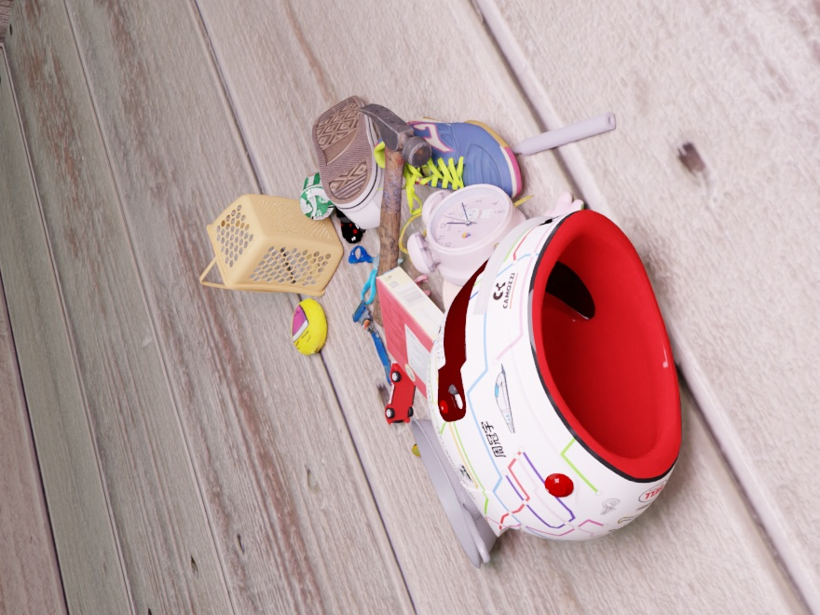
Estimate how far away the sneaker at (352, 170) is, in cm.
123.3
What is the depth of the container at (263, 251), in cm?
134.1
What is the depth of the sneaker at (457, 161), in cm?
106.7
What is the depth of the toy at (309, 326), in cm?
139.2
